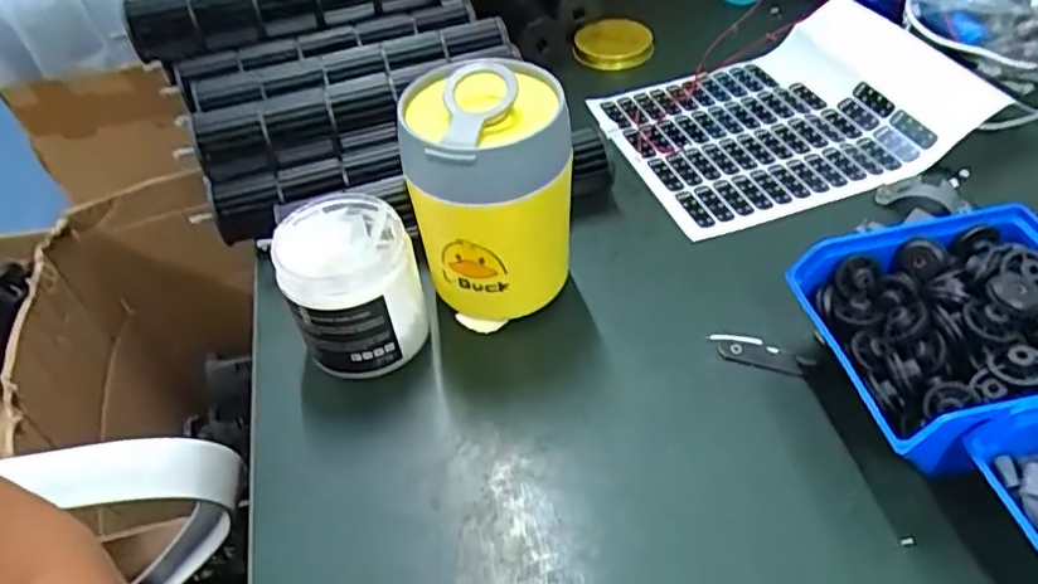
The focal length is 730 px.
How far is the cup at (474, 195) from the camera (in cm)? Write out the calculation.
Opposite edges: (468, 59), (520, 318)
Actual size ≈ 15.2 cm
Size in the image = √((520 - 468)² + (318 - 59)²) = 264 px
Distance from the camera = focal length · actual size / size in the image = 730 · 15.2 / 264 = 42.0 cm
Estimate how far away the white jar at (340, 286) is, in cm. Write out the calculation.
Opposite edges: (329, 195), (373, 377)
Actual size ≈ 10.8 cm
Size in the image = √((373 - 329)² + (377 - 195)²) = 187 px
Distance from the camera = focal length · actual size / size in the image = 730 · 10.8 / 187 = 42.2 cm
